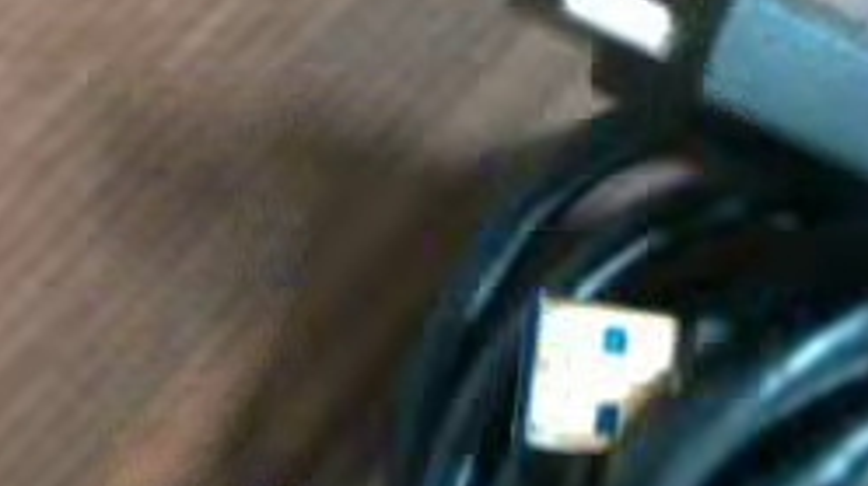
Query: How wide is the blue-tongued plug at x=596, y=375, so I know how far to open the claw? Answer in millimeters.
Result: Maybe 10 mm.
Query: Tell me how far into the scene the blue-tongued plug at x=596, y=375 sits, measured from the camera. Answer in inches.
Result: Close to 3.6 in.
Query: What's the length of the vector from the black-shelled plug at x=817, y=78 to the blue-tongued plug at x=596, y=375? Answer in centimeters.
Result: Just about 2.9 cm.
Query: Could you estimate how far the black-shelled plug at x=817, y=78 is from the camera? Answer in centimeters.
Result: I'd estimate 8.5 cm.
